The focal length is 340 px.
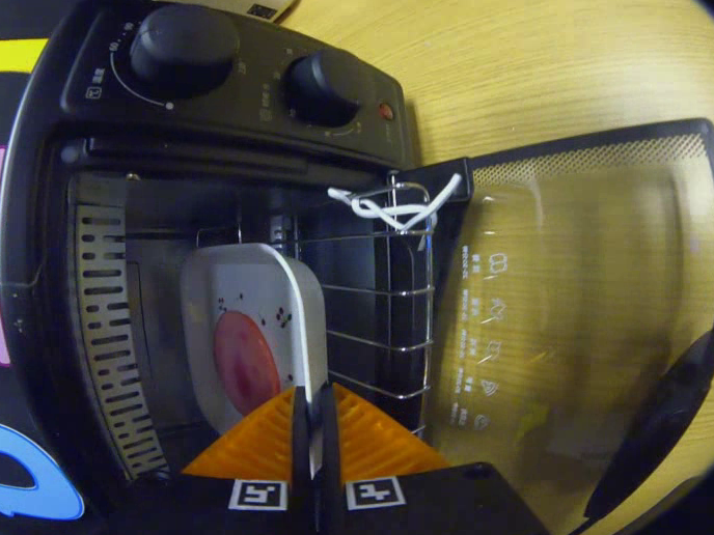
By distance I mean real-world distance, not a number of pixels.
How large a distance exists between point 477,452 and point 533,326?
0.100 m

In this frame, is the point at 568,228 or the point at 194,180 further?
the point at 568,228

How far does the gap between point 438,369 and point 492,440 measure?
0.208 feet

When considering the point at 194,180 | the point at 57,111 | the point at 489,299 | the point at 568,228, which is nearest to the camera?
the point at 57,111

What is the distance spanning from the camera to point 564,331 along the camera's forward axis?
142mm

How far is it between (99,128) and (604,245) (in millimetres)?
200

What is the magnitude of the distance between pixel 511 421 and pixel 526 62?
22.4cm

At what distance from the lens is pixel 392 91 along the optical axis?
6.05 inches

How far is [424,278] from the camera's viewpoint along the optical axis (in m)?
0.147

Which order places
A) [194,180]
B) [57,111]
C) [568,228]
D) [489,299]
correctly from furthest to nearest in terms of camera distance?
[489,299] → [568,228] → [194,180] → [57,111]

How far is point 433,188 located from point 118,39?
0.143m

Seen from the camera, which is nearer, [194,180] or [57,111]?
[57,111]

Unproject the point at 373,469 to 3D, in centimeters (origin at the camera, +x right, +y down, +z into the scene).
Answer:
(0.7, 6.6, 8.1)

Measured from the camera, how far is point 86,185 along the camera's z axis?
0.081 meters

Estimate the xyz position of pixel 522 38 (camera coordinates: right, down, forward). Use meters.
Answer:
(0.099, -0.143, 0.130)

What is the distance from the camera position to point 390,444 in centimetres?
9.7

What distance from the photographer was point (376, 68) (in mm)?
145

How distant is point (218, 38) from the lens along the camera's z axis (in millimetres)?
77

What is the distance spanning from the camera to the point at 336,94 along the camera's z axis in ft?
0.371

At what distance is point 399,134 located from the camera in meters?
0.157

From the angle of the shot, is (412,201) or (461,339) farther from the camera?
(461,339)

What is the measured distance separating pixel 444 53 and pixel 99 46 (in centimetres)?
18.9

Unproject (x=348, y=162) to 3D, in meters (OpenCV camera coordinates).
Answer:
(-0.003, -0.052, 0.141)
